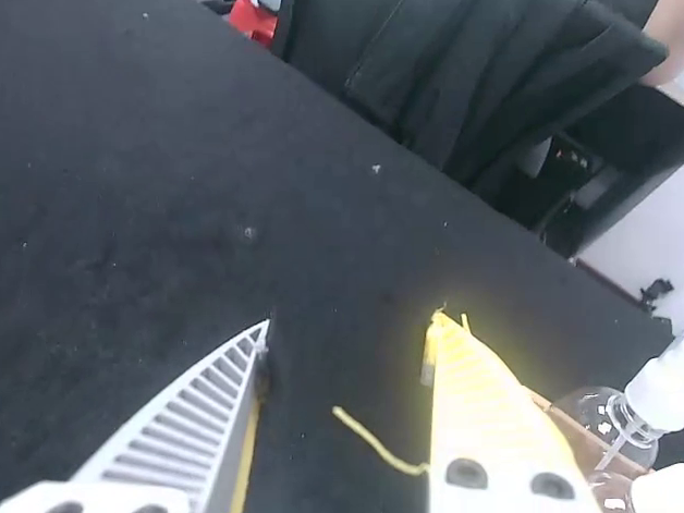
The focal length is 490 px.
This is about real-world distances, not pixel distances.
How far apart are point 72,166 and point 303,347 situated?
0.18 metres

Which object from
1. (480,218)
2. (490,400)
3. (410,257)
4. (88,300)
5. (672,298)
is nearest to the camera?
(490,400)

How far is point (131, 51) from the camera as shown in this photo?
40.2 centimetres

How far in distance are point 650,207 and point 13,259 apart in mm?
1876

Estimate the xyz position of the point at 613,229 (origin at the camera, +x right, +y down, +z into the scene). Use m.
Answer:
(0.949, -0.096, 1.766)

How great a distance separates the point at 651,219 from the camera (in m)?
1.69

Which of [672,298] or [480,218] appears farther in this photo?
[672,298]

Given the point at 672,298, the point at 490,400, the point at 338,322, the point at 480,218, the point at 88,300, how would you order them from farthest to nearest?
the point at 672,298 > the point at 480,218 > the point at 338,322 > the point at 88,300 > the point at 490,400

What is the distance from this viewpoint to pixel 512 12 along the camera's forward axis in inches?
19.01

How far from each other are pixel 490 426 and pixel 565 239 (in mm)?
1904

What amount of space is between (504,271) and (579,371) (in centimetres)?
9.3

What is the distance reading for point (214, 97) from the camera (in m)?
0.41

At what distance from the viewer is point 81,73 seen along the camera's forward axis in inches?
14.14

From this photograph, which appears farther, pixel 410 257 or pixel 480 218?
pixel 480 218

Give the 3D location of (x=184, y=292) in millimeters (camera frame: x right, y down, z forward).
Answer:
(-88, 20, 276)

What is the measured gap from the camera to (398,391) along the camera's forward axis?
29.1 centimetres

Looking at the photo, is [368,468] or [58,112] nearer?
[368,468]

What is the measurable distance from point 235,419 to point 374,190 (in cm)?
33.5

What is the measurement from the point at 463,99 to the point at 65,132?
39.9 cm

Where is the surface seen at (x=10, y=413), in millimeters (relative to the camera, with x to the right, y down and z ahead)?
(-138, 65, 204)

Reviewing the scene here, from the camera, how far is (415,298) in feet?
1.14

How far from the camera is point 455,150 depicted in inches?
23.77

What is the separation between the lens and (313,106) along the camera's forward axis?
0.46 meters
